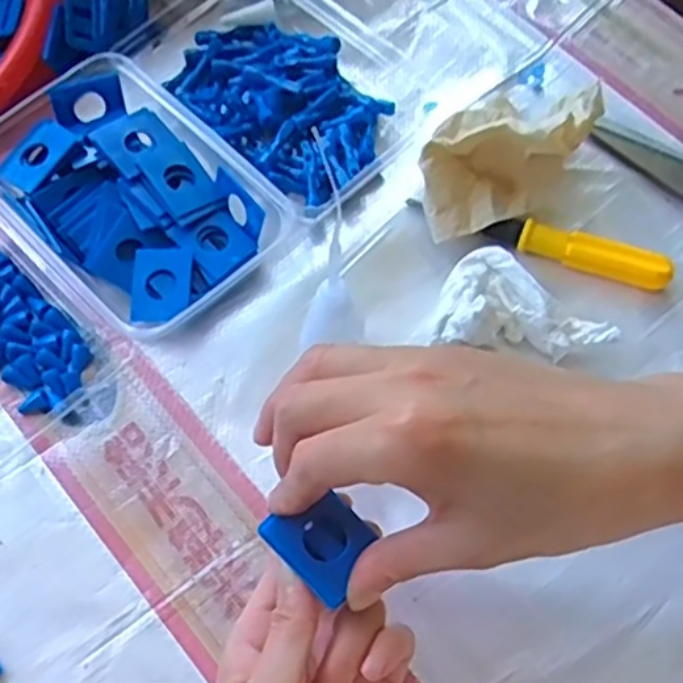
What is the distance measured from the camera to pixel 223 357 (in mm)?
421

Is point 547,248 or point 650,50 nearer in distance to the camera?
point 547,248

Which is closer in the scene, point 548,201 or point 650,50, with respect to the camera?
point 548,201

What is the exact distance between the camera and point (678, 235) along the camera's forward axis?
1.500ft

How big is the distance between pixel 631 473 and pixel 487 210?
23.0 centimetres

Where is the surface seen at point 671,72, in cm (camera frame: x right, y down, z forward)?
(20.3, -16.4, 51.5)

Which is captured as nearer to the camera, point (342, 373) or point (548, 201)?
point (342, 373)

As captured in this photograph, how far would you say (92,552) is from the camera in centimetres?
37.1

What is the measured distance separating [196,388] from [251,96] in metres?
0.18

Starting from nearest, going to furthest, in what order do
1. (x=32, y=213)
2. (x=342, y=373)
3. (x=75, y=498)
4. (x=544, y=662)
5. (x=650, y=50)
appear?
(x=342, y=373)
(x=544, y=662)
(x=75, y=498)
(x=32, y=213)
(x=650, y=50)

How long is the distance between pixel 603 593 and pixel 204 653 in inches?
7.37

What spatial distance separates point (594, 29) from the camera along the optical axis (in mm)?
528

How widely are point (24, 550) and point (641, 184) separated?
1.285 ft

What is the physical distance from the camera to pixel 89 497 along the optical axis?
1.253ft

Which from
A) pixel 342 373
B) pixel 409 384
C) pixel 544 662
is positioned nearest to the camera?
pixel 409 384

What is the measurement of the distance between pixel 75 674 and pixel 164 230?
0.23 meters

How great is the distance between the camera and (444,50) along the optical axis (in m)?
0.52

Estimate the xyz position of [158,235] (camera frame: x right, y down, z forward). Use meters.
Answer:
(-0.101, -0.057, 0.437)

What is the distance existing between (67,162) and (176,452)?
17.8 centimetres

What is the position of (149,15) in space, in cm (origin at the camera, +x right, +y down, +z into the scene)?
(-12.2, -20.5, 51.9)

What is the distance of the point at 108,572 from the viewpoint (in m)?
0.37

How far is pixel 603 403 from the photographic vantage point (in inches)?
10.21

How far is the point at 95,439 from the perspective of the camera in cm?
39.8
